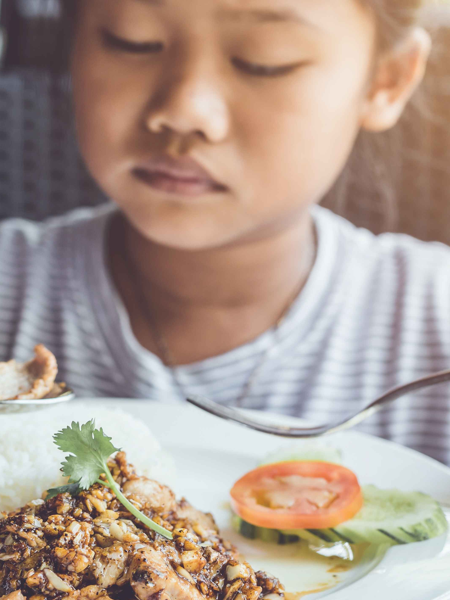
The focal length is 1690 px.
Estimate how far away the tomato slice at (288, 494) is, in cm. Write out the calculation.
Opposite edges: (230, 494), (362, 494)
Actual size ≈ 4.7 cm
Size in the image = 362 - 230 = 132 px
Distance from the camera = focal length × actual size / size in the image = 1690 × 4.7 / 132 = 60.2 cm
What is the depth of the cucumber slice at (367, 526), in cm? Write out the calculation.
Opposite edges: (237, 519), (445, 519)
Actual size ≈ 7.2 cm
Size in the image = 445 - 237 = 208 px
Distance from the camera = focal length × actual size / size in the image = 1690 × 7.2 / 208 = 58.5 cm
